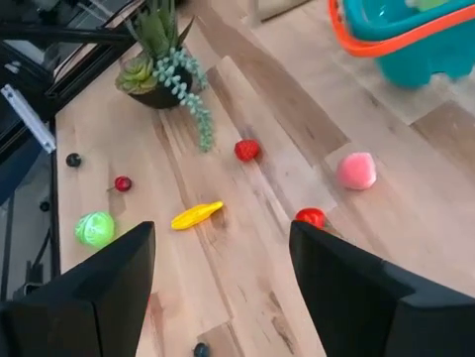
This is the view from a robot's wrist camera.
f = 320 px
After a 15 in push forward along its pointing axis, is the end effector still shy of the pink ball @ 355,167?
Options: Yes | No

No

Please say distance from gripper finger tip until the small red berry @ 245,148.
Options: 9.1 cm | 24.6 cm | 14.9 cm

24.6 cm

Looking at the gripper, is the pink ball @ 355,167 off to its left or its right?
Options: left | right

right

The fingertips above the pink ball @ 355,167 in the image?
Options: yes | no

no

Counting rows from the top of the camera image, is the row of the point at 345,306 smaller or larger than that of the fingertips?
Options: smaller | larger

larger

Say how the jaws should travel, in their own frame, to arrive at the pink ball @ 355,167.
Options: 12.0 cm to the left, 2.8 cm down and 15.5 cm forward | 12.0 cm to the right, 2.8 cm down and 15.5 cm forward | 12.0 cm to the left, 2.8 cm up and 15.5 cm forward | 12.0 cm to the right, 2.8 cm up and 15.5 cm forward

12.0 cm to the right, 2.8 cm down and 15.5 cm forward

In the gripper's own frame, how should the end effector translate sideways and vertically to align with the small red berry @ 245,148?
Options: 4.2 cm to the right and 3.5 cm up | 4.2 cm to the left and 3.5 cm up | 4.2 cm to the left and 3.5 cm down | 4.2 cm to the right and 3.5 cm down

4.2 cm to the right and 3.5 cm down

